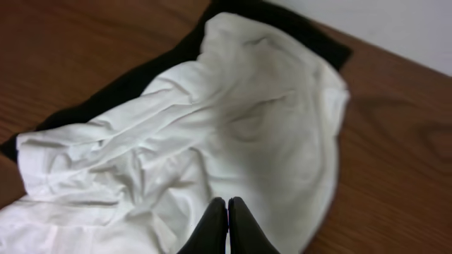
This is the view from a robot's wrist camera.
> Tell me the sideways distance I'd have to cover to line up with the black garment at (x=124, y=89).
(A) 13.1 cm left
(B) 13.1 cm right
A
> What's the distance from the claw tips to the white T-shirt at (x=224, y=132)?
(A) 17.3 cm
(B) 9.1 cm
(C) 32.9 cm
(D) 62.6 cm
A
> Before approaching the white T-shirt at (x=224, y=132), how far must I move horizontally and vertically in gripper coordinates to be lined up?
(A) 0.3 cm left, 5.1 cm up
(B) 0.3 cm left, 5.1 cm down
B
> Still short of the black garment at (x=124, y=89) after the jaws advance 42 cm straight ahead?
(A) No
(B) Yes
A
